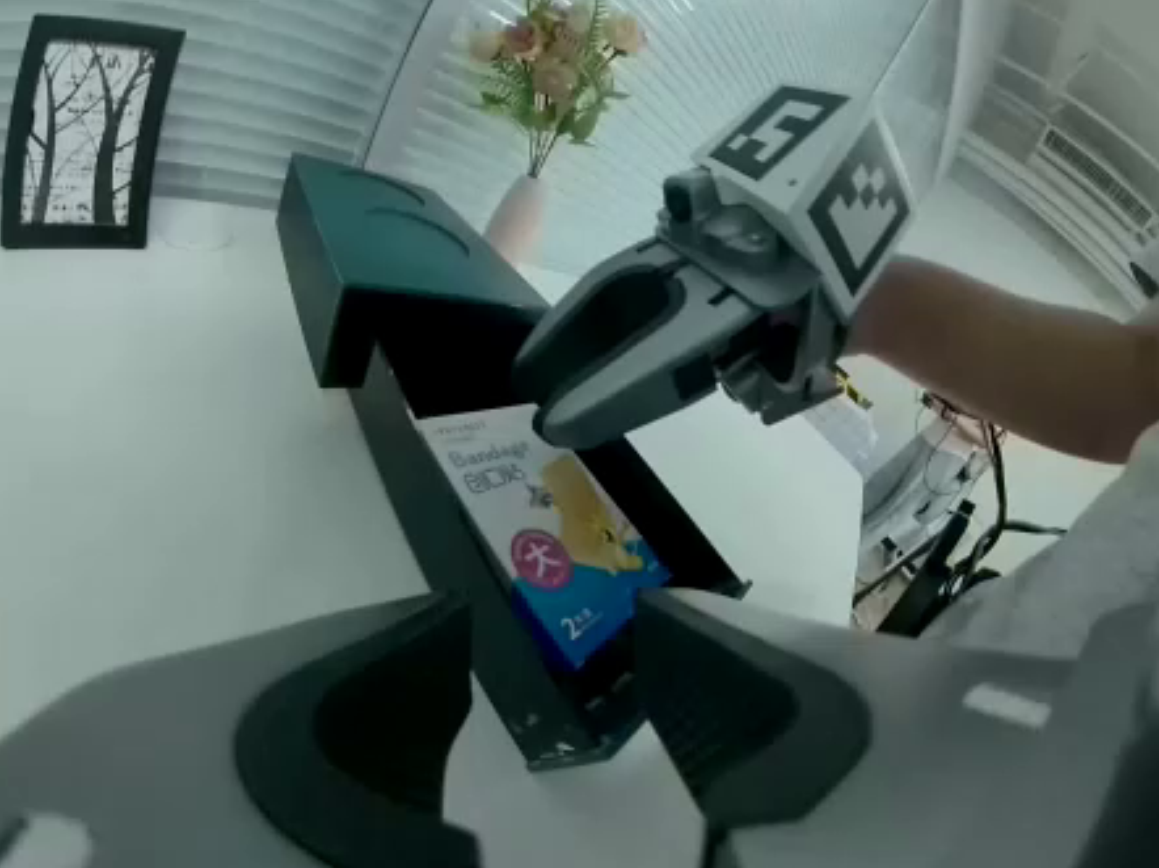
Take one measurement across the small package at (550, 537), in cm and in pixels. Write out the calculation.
Physical size ≈ 13.2 cm
Edge pixels: (452, 415), (621, 626)
Size in pixels = √((621 - 452)² + (626 - 415)²) = 270 px
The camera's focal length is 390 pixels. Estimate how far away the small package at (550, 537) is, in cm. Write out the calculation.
Depth = focal length × physical size / size in pixels = 390 × 13.2 / 270 = 19.1 cm
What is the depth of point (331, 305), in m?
0.181
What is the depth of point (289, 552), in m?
0.134
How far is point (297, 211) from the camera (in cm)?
24.4
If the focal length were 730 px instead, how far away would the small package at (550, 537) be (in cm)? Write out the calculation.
Depth = focal length × physical size / size in pixels = 730 × 13.2 / 270 = 35.7 cm
